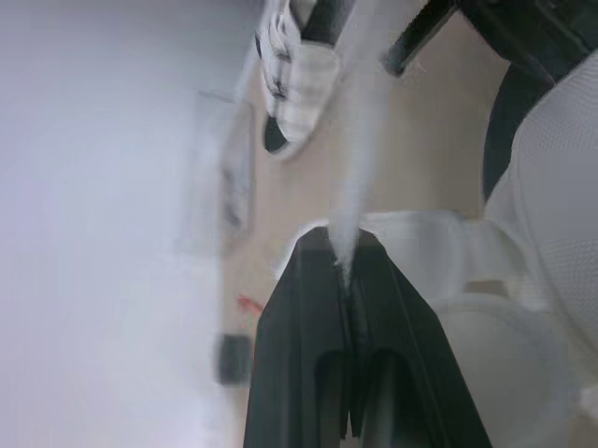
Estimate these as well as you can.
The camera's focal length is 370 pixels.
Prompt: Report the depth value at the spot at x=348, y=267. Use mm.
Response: About 69 millimetres

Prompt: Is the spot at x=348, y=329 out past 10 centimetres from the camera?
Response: No

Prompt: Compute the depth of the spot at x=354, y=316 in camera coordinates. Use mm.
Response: About 63 millimetres

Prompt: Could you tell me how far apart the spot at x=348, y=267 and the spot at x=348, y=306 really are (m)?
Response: About 0.008 metres

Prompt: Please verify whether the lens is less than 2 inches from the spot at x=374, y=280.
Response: No

